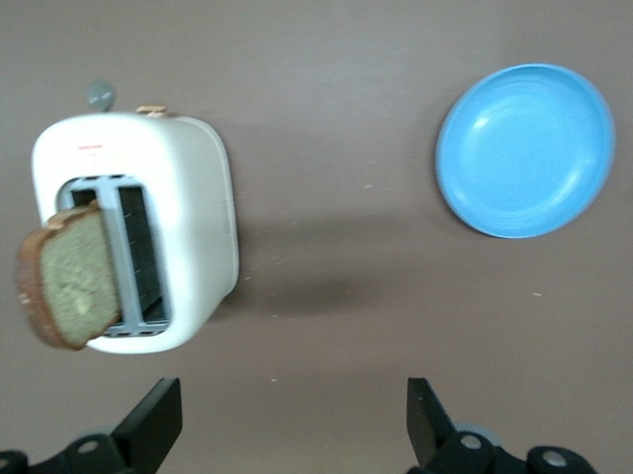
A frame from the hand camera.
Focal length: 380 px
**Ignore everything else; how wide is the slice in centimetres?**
7.7

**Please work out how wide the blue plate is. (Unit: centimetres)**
20.0

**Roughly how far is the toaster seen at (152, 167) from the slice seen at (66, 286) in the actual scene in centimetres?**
11.5

